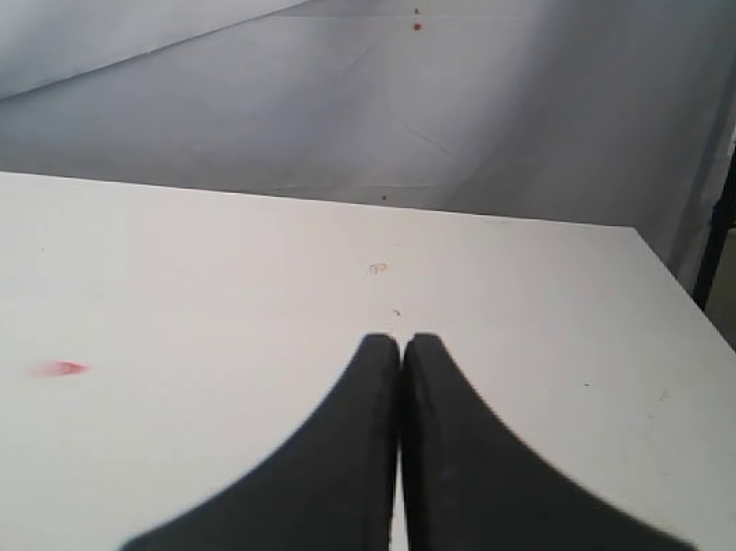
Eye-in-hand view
| camera depth of point (x=583, y=378) | 483 millimetres |
| camera depth of point (x=50, y=312) | 490 millimetres |
| camera depth of point (x=414, y=503) | 91 millimetres |
| camera depth of point (x=429, y=299) | 554 millimetres |
| camera depth of point (x=713, y=18) | 889 millimetres |
| camera depth of point (x=131, y=399) | 425 millimetres |
